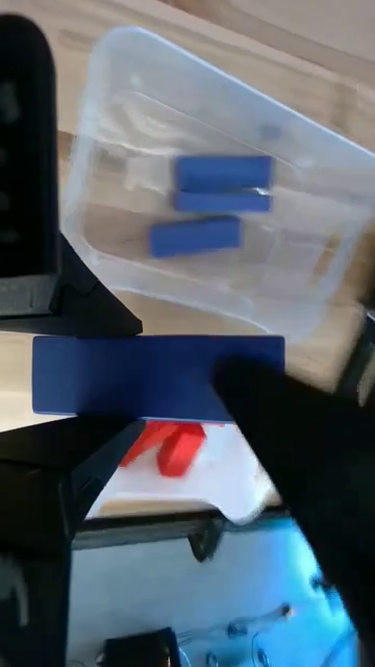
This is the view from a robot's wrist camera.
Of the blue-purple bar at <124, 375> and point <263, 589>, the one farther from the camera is point <263, 589>.
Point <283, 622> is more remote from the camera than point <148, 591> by 66 centimeters.
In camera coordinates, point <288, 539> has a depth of 224 centimeters.
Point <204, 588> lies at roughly 226 centimeters from the camera.
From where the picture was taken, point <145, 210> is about 27 centimeters away.
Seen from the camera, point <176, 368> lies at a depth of 9 centimeters.
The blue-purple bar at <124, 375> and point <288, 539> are 261 centimeters apart.
